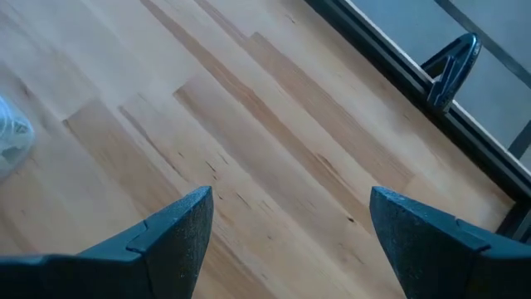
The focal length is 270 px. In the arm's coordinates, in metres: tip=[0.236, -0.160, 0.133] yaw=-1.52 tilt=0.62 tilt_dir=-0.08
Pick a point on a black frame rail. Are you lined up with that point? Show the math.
Black frame rail: at (410, 79)
Where the gripper would land, going straight down: (267, 209)
Gap right in the picture ≈ 0.150 m
Gap up in the picture ≈ 0.135 m
Picture right, in the arm's axes = (cos(yaw), sin(yaw)) = (cos(-1.52), sin(-1.52)) = (0.051, -0.999)
Picture up, in the arm's axes = (-sin(yaw), cos(yaw)) = (0.999, 0.051)
Move = gap right × picture right + gap up × picture up = 0.150 × (0.051, -0.999) + 0.135 × (0.999, 0.051) = (0.143, -0.143) m
New position = tip + move = (0.236, -0.160) + (0.143, -0.143) = (0.379, -0.303) m
Length of the move = √(0.143² + (-0.143)²) = 0.202 m
Lined up (within 0.02 m)? 0.202 ≥ 0.02, so no
